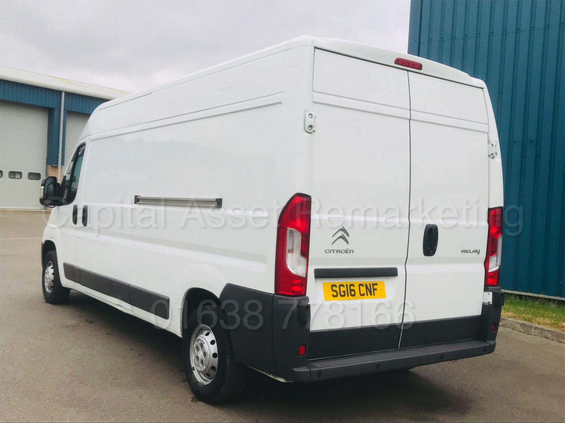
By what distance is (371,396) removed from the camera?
4.35m

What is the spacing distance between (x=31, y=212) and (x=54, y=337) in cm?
2183

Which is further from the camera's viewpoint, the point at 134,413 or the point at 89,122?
the point at 89,122

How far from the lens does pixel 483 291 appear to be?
431cm

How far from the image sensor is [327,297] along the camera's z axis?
3541mm

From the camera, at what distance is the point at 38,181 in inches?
1049

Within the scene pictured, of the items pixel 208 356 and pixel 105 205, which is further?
pixel 105 205

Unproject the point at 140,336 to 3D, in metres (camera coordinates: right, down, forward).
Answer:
(-1.48, 1.31, 5.79)

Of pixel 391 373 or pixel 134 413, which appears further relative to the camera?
pixel 391 373

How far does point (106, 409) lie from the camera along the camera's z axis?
3.83 meters

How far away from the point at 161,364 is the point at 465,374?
2756 mm

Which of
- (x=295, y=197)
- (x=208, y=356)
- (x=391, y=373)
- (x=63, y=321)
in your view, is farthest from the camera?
(x=63, y=321)

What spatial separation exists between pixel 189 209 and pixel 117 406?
1511mm

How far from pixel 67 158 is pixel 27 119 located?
2.51 metres

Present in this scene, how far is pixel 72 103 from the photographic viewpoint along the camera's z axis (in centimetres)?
2745

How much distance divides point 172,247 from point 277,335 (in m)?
1.50

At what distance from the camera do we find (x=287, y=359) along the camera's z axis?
11.1ft

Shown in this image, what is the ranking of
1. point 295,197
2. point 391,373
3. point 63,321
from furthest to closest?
point 63,321, point 391,373, point 295,197

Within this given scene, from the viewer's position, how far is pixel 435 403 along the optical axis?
168 inches

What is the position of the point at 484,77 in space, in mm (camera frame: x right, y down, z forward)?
(3151, -2091, 8648)

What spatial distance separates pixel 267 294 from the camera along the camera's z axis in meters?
3.44

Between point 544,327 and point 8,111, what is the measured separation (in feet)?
82.7

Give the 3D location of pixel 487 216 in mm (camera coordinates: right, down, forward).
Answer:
(1616, 43, 4371)
